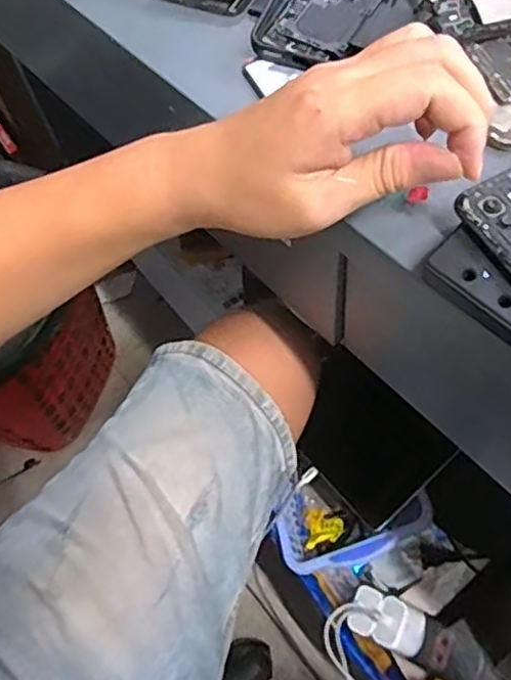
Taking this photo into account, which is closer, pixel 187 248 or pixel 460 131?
pixel 460 131

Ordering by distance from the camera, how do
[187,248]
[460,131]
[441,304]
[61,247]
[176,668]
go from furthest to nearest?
[187,248] → [441,304] → [176,668] → [61,247] → [460,131]

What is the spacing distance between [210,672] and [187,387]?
203mm

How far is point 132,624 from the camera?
0.465 metres

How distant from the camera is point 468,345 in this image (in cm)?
69.3

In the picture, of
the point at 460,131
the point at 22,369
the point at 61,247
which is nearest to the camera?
the point at 460,131

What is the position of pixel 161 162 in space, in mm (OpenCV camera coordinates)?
(-47, -89, 317)

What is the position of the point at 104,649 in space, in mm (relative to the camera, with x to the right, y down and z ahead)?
(-98, 199, 456)

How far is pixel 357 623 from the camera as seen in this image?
687 millimetres

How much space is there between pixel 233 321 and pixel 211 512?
15.9 centimetres

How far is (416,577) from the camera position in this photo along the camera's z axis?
0.752 metres

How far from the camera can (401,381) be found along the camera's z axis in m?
0.738

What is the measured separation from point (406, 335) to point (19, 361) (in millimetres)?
441

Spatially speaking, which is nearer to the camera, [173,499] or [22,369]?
[173,499]

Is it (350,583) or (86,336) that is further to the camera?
(86,336)

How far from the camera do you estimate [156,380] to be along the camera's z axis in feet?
1.804

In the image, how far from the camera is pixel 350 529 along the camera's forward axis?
75.7cm

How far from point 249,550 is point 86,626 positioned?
135mm

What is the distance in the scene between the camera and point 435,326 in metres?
0.709

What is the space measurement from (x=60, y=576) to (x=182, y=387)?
0.506 feet

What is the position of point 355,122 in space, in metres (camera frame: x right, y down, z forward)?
(0.043, -0.093, 0.267)

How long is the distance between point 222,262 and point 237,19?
0.659m

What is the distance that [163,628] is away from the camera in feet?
1.554
